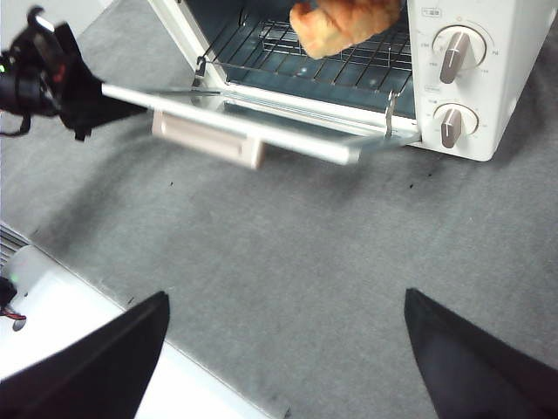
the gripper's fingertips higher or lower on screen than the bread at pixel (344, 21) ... lower
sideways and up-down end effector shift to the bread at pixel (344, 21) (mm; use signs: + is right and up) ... [+46, +97]
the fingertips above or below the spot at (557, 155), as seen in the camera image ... below
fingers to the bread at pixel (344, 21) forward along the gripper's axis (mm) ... 241
